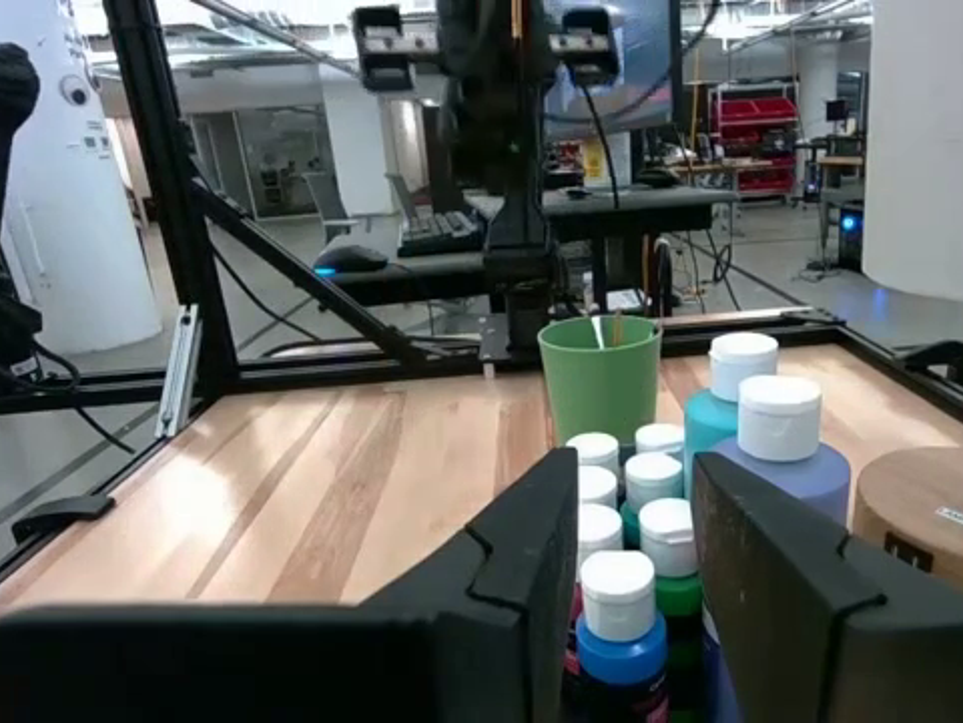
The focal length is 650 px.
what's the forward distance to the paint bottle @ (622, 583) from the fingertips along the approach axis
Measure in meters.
About 0.087 m
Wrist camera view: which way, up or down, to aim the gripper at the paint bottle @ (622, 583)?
Down
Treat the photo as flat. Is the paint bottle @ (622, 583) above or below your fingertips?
Below
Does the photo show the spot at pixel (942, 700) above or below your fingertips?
Below
